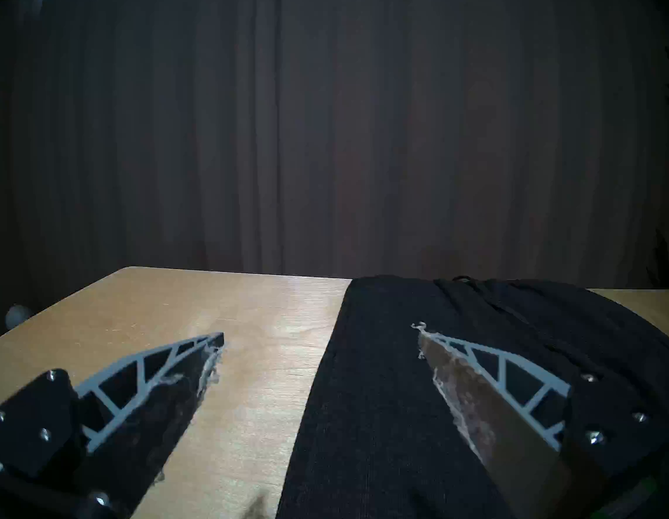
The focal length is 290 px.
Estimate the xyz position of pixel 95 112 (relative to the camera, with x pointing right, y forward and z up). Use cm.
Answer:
(-105.0, 103.9, 64.6)

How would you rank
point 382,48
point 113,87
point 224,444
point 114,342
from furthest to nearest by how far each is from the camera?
point 113,87
point 382,48
point 114,342
point 224,444

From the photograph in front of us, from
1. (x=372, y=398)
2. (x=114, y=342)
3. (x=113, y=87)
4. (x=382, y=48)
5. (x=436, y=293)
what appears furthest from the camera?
(x=113, y=87)

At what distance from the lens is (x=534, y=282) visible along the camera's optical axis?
434mm

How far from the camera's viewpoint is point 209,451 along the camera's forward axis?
18.1 centimetres

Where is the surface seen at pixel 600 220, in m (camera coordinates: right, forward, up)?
(1.022, 0.940, 0.147)

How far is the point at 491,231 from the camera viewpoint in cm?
105.4

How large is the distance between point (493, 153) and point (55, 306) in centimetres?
124.0

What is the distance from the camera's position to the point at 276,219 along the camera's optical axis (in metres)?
1.108

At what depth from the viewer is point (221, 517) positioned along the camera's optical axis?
0.138m

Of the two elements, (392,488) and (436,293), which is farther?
(436,293)

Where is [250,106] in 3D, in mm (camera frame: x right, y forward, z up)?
(-304, 980, 553)

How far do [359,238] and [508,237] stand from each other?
573mm

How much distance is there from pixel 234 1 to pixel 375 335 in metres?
1.226

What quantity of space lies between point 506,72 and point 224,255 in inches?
50.10

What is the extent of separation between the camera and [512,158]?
95.3cm

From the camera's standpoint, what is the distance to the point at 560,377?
232 millimetres

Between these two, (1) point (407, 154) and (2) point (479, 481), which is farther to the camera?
(1) point (407, 154)

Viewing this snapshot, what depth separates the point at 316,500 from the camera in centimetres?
14.9

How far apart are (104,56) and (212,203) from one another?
0.835m

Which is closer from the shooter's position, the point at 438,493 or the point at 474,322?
the point at 438,493

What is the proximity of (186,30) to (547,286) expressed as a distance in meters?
1.365

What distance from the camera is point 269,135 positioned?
1010 millimetres
